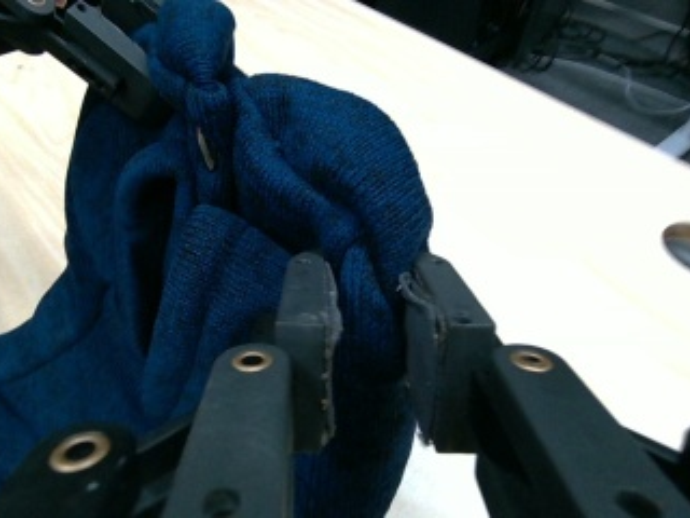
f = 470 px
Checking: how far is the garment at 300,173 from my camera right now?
9.8 cm
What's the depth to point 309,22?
50.4 cm
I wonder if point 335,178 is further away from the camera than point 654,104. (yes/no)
no
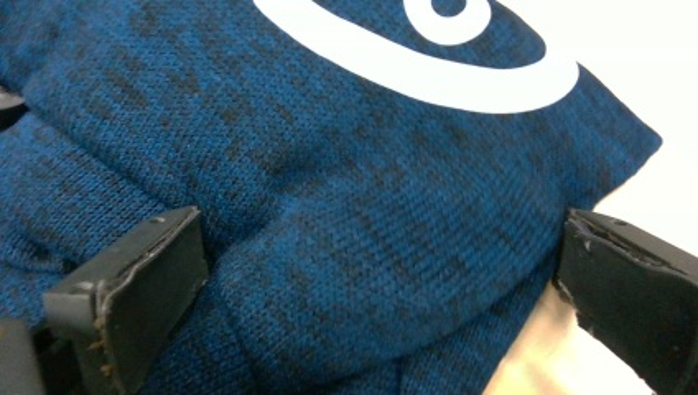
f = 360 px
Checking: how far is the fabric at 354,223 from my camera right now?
8.2 cm
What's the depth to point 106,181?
8.3 cm
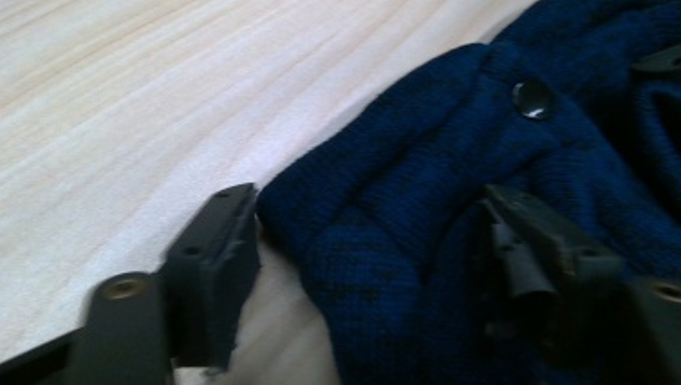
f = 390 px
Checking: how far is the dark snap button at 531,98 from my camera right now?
10.1 cm
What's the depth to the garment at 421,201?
8.7 cm
